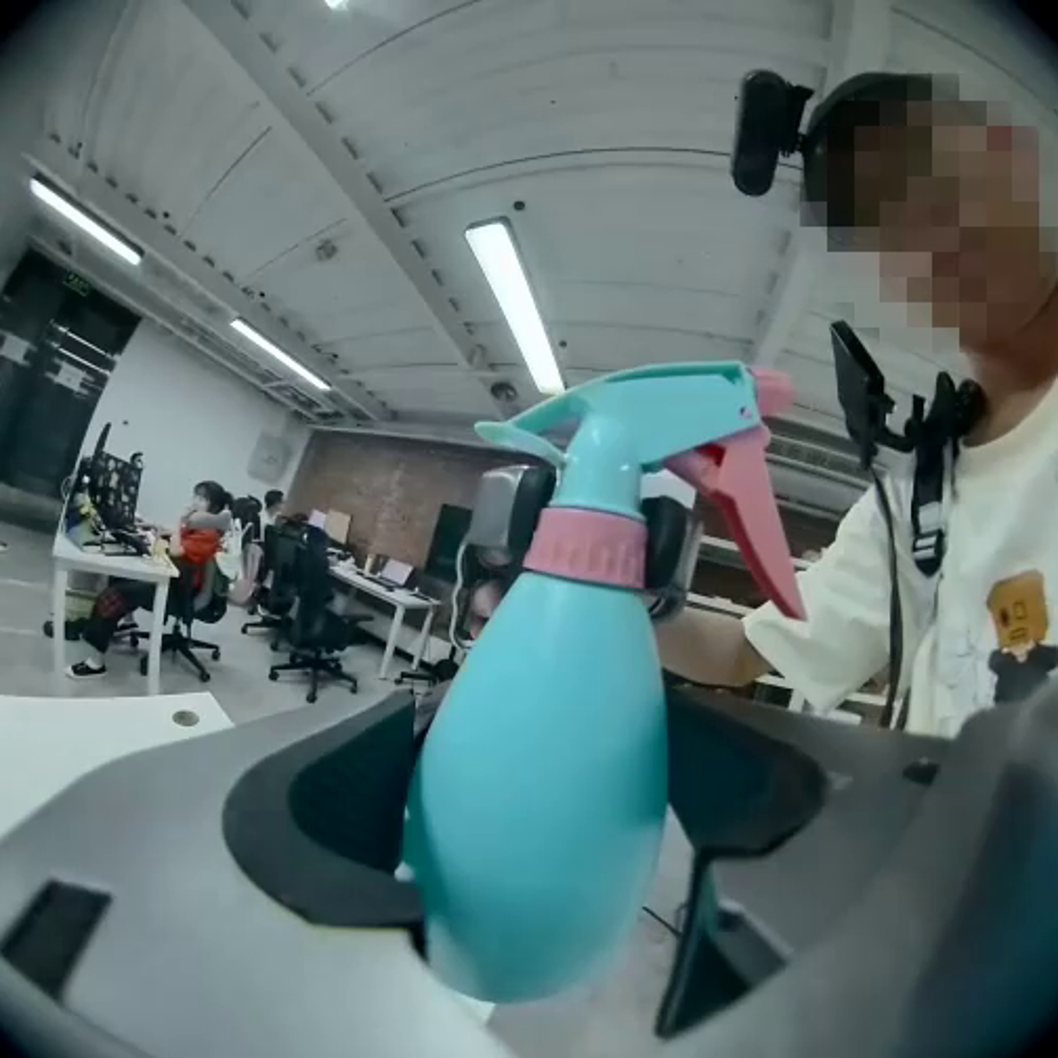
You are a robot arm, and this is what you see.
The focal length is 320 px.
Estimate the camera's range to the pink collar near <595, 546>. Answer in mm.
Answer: 75 millimetres
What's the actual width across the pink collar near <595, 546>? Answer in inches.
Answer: 0.7 inches
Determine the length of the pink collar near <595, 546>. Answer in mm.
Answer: 30 millimetres
